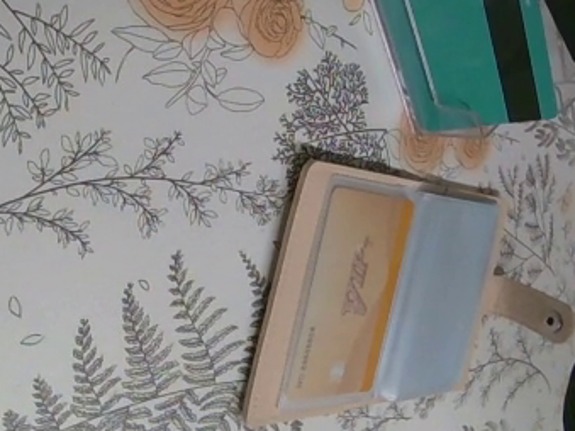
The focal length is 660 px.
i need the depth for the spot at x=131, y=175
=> 20 cm
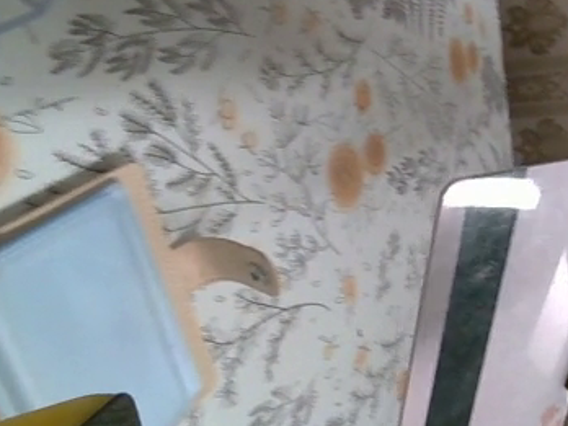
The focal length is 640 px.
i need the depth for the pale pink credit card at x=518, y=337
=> 11 cm
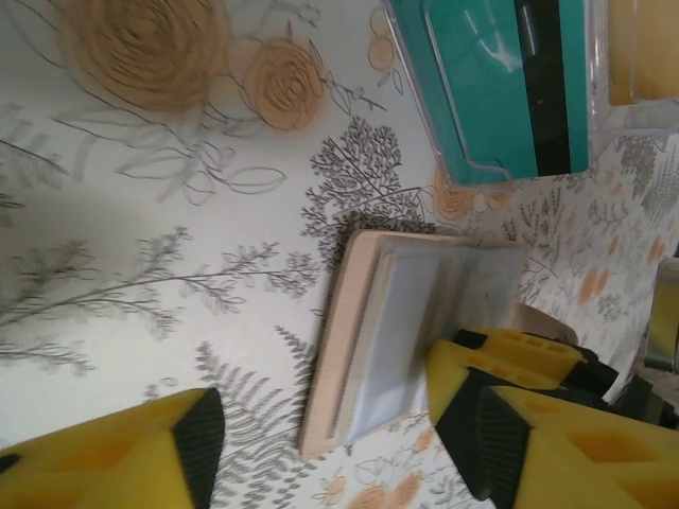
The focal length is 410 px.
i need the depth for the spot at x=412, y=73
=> 16 cm
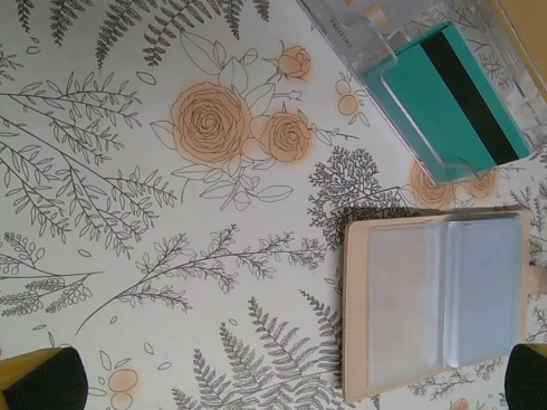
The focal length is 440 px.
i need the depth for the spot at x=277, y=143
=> 23 cm
